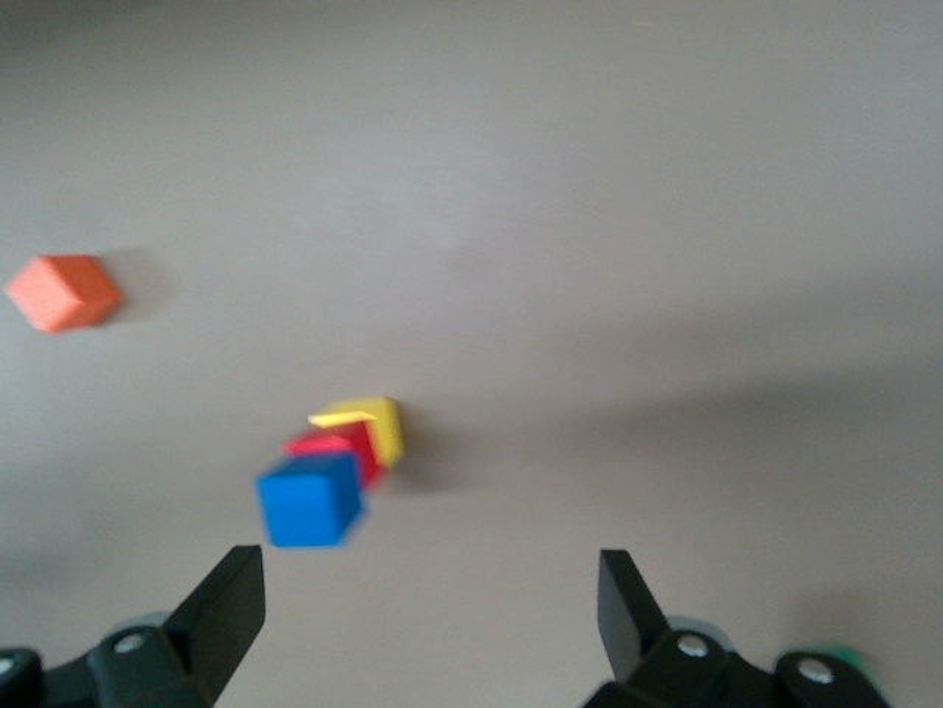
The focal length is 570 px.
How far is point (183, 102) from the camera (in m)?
0.482
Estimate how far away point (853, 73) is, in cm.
38.4
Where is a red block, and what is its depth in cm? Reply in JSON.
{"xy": [351, 435], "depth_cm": 41.1}
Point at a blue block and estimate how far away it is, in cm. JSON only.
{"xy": [310, 497], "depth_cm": 34.9}
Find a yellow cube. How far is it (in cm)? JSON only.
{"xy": [380, 413], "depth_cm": 46.7}
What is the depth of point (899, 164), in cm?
38.9
